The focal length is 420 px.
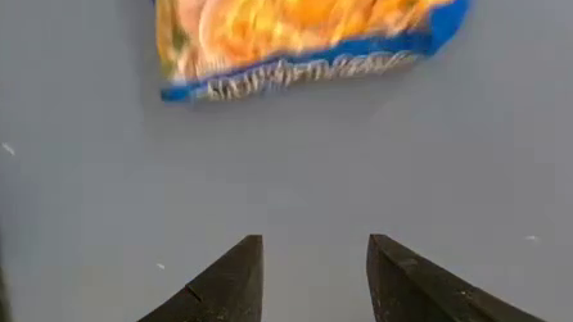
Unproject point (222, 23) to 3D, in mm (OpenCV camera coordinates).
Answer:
(-27, -57, 178)

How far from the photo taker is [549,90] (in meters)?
0.169

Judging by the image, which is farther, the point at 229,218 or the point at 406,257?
the point at 229,218

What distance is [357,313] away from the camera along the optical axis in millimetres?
190

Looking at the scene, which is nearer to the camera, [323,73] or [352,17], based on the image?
[352,17]

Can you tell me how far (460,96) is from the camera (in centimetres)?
17.9

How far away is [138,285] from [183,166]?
7.1 cm

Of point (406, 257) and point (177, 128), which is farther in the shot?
point (177, 128)

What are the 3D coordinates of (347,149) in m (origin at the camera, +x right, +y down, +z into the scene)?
(0.028, -0.005, 0.192)

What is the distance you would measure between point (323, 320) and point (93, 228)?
137mm

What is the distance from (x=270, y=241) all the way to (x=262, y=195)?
0.90 inches

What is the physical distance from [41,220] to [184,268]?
9.8cm

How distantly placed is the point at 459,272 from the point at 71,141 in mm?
214

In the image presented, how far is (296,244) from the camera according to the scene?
199 mm

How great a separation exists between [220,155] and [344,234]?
0.237 feet

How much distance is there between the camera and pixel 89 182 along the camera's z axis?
0.234 meters

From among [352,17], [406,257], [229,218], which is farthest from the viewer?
[229,218]

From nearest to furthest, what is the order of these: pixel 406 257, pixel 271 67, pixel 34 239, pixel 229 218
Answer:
1. pixel 406 257
2. pixel 271 67
3. pixel 229 218
4. pixel 34 239

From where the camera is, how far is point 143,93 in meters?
0.223

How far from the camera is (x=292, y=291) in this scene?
0.654ft

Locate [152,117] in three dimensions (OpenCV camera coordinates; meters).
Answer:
(-0.071, -0.023, 0.222)

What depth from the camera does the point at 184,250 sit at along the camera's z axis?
21.7 cm

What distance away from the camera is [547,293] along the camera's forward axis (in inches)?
6.61
